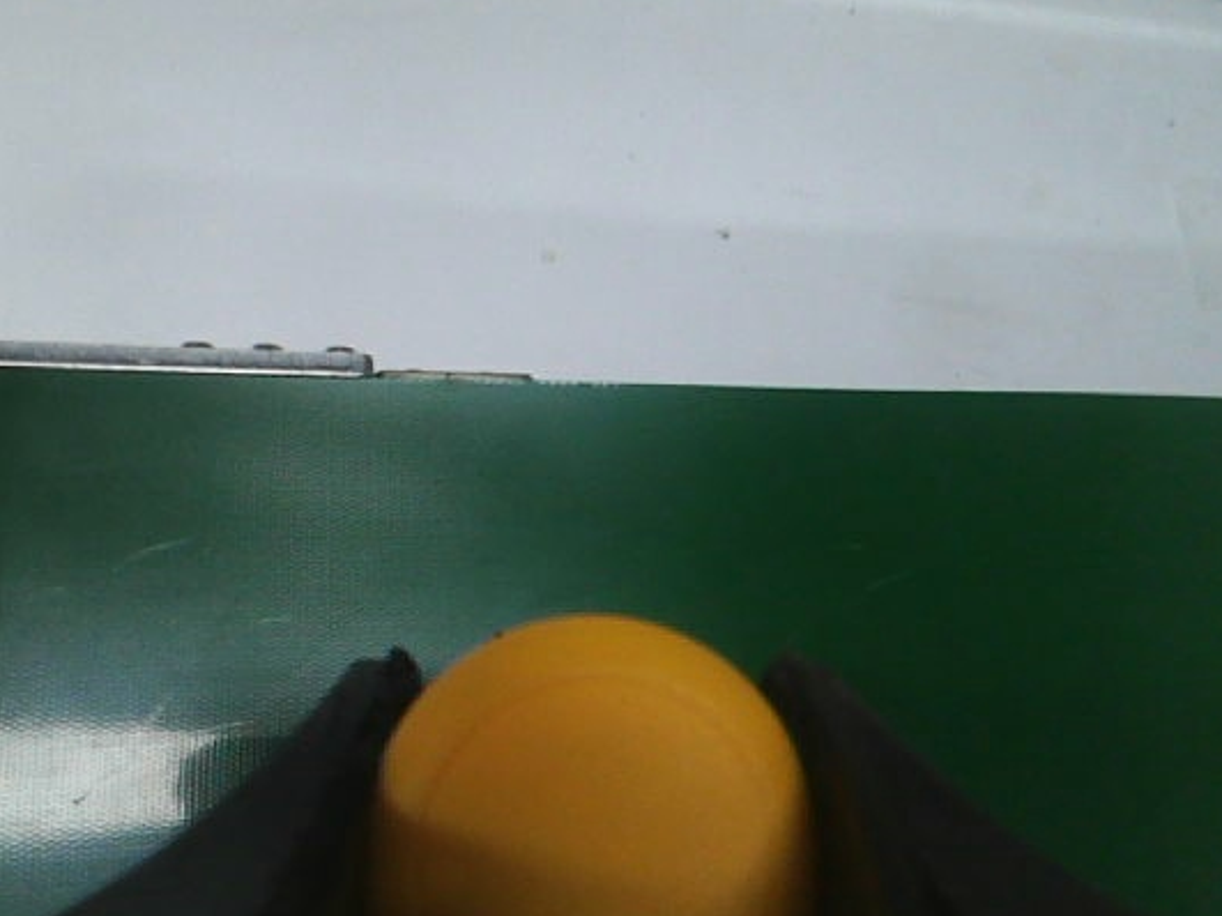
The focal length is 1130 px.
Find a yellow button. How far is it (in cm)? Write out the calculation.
Position in the image: (592, 866)
Endpoints: (373, 849), (808, 849)
Span in pixels = 808 − 373 = 435 px
True span ≈ 3.9 cm
Depth = focal length × true span ÷ span in pixels = 1130 × 3.9 ÷ 435 = 10.1 cm
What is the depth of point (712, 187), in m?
0.339
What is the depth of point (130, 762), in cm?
20.3
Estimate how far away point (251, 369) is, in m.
0.224
